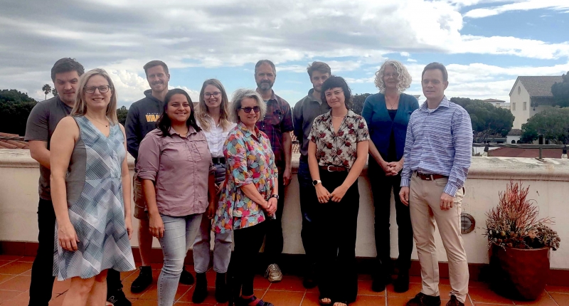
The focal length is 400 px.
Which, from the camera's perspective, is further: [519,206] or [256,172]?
[519,206]

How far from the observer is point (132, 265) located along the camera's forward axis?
2312 millimetres

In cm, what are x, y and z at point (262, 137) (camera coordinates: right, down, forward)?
(-15, -11, 274)

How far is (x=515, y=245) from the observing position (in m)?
3.03

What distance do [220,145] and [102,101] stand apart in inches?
39.6

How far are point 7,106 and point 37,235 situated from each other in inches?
660

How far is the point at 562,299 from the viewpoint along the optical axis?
304 cm

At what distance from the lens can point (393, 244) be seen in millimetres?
3525

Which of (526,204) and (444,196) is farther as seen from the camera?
(526,204)

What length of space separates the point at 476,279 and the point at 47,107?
3.50 metres

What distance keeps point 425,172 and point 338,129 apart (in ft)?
2.19

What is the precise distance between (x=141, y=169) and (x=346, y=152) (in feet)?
4.54

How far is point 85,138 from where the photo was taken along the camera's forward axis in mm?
2064

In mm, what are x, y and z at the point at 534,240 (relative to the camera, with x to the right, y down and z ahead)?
(1926, 677, 3064)

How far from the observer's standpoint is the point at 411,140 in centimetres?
290

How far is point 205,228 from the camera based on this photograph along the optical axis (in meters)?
3.08

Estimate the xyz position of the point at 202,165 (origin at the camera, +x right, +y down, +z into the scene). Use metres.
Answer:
(-0.53, 0.08, 2.54)

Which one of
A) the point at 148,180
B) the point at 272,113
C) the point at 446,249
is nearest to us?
the point at 148,180

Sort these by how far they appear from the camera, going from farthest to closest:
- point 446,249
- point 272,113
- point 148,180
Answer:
point 272,113 > point 446,249 > point 148,180

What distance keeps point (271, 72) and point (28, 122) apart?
5.94ft

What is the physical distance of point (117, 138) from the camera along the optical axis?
2256 millimetres

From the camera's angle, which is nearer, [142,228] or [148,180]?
[148,180]

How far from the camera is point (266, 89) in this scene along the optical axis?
3.38 metres
